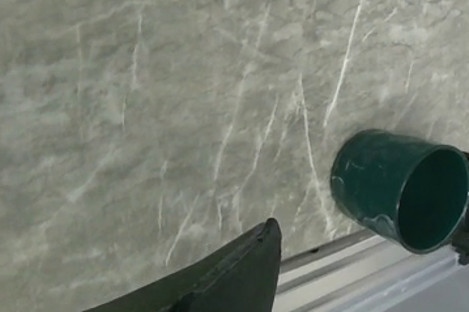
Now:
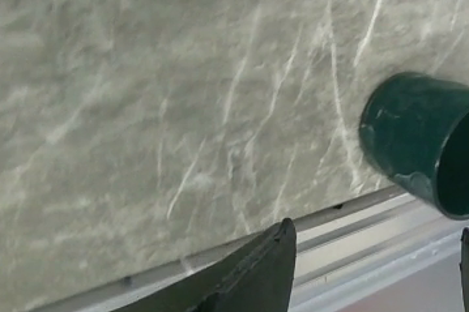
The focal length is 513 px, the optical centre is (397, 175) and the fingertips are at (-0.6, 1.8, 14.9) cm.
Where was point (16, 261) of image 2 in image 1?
[37, 306]
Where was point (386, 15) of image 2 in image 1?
[348, 82]
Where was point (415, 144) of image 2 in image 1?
[378, 190]
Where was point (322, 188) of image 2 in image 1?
[299, 234]
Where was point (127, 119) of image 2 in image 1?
[134, 179]
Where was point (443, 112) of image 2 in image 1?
[400, 162]
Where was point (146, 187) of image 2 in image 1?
[149, 237]
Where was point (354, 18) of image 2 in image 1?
[322, 87]
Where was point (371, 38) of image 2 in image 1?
[337, 103]
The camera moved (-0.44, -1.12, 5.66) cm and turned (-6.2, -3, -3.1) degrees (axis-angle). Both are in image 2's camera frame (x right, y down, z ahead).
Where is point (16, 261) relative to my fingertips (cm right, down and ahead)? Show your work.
In image 1: (37, 306)
Lens distortion: small
Without the rotation = (37, 306) rotated by (6.2, 3, 3.1) degrees = (77, 227)
Parallax in x = 77 − 16 = 61 px
Pixels from centre = 77 − 397 = -320 px
Depth = (focal length × move right − pixels from centre × move ahead) / parallax = (513 × (-0.44) − (-320) × 5.66) / 61 = (-225.72 − (-1811.2)) / 61 = 1585.48 / 61 = 26.0 cm
Right of the camera ≈ -19.7 cm
Down from the camera ≈ 4.4 cm
From the fingertips = (right, down, depth) − fingertips = (-19.7, 4.4, 26.0) − (-0.6, 1.8, 14.9) = (-19.1, 2.6, 11.1) cm
Between the fingers? no
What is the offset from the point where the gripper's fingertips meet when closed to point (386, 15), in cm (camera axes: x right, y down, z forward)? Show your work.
In image 1: (348, 82)
Lens distortion: small
Without the rotation = (348, 82) rotated by (6.2, 3, 3.1) degrees = (381, 22)
Parallax in y = 22 − 15 = 7 px, too small to triangulate
Estimated depth ≈ 35.4 cm
Right of the camera = (x − centre x) × depth / focal length = (386 − 397) × 35.4 / 513 = -0.8 cm
Down from the camera = (y − centre y) × depth / focal length = (15 − 175) × 35.4 / 513 = -11.0 cm
From the fingertips = (right, down, depth) − fingertips = (-0.8, -11.0, 35.4) − (-0.6, 1.8, 14.9) = (-0.2, -12.8, 20.5) cm
Between the fingers? no
